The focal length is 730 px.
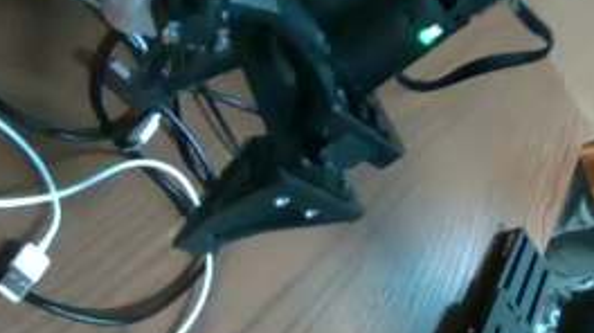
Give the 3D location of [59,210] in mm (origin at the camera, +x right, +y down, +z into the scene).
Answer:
(-119, 22, 380)

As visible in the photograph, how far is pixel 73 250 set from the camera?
0.383 meters

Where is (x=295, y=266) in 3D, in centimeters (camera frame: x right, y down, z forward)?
(0.0, 6.6, 49.0)

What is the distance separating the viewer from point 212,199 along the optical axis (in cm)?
29.8

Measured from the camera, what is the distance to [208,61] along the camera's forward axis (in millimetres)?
360

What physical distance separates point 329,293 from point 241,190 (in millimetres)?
238

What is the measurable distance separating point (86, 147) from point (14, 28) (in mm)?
74

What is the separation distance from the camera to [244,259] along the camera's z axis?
460mm

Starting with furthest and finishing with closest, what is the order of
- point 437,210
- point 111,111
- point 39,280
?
point 437,210
point 111,111
point 39,280

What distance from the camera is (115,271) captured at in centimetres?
39.6

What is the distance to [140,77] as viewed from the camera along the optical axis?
1.187 feet

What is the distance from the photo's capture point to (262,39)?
0.933ft

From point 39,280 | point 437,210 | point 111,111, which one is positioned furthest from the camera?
point 437,210

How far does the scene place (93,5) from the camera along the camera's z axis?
44.4 centimetres

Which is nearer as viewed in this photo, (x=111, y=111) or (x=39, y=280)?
(x=39, y=280)

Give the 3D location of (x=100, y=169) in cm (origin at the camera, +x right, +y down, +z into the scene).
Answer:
(-10.7, 0.2, 40.9)

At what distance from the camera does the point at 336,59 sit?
29.2 cm

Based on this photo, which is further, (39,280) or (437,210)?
(437,210)

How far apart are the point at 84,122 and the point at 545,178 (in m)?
0.578

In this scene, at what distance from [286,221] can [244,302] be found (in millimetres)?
151

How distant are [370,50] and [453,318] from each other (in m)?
0.371

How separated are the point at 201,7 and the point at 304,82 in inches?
2.17
